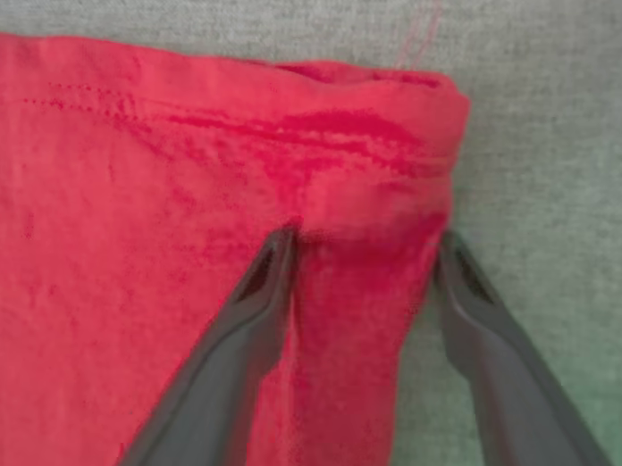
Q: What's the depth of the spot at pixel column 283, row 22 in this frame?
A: ~5.0 inches
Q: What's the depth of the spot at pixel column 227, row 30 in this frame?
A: ~5.3 inches
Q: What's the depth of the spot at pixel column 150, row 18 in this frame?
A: ~5.5 inches
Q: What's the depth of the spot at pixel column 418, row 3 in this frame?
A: ~4.5 inches
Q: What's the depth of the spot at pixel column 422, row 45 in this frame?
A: ~4.5 inches
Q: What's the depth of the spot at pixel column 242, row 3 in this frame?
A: ~5.2 inches
